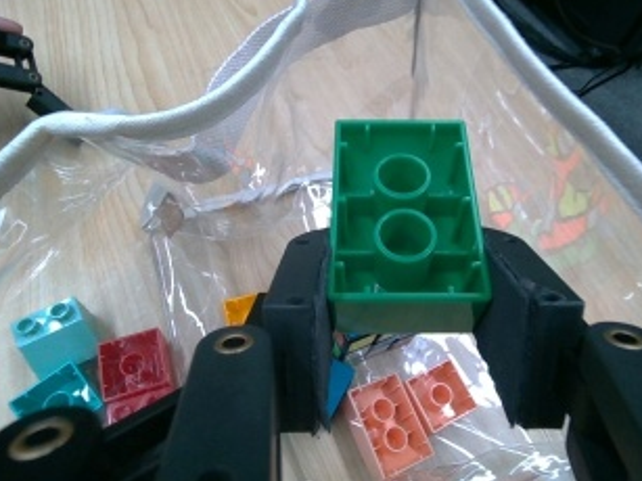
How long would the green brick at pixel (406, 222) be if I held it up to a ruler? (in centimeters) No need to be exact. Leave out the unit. 5
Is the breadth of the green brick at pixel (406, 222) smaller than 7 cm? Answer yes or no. Yes
